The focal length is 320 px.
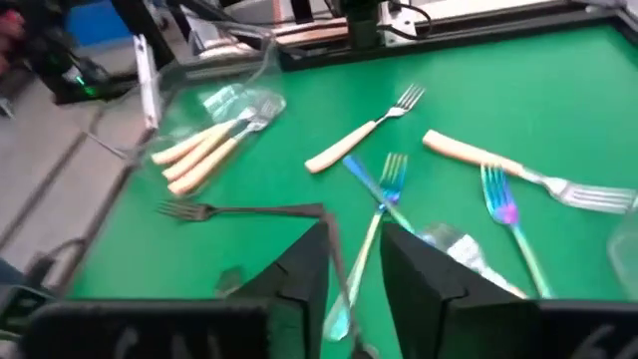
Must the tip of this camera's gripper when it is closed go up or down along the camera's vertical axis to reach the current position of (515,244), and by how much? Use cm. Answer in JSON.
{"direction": "down", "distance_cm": 4.3}

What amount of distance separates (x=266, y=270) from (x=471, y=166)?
36.2cm

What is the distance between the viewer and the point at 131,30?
524 mm

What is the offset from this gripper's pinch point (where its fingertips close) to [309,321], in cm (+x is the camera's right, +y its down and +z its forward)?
(-1.3, 1.0, -4.3)

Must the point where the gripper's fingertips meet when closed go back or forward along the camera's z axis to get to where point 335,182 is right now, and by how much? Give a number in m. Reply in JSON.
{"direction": "forward", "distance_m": 0.289}

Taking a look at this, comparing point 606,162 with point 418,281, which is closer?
point 418,281

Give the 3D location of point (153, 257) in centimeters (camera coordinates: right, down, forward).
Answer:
(-19.5, 9.0, 37.7)

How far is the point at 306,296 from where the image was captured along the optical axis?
6.1cm

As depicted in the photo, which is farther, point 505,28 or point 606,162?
point 505,28

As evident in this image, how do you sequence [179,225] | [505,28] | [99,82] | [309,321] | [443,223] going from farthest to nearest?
[99,82] → [505,28] → [179,225] → [443,223] → [309,321]

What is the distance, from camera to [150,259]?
0.38m

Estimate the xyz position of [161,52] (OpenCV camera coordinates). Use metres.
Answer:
(-0.267, -0.218, 0.545)

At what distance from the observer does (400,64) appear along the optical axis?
1.750 ft

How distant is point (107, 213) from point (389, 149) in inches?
15.42

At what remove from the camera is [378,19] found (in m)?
0.51

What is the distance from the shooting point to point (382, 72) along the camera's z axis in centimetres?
52.8

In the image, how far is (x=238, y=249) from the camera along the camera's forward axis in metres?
0.36

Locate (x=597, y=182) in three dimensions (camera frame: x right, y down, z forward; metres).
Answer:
(0.290, 0.002, 0.333)

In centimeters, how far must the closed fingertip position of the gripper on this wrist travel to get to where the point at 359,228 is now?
24.5

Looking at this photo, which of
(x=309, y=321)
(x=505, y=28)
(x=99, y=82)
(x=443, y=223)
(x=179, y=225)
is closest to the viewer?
(x=309, y=321)

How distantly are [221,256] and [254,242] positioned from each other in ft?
0.13

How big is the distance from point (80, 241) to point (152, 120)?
0.23 m

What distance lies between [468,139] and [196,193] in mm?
356

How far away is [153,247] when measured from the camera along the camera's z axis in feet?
1.27

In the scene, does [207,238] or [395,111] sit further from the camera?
[395,111]

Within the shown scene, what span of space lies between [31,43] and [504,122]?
751mm

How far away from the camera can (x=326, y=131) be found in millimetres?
461
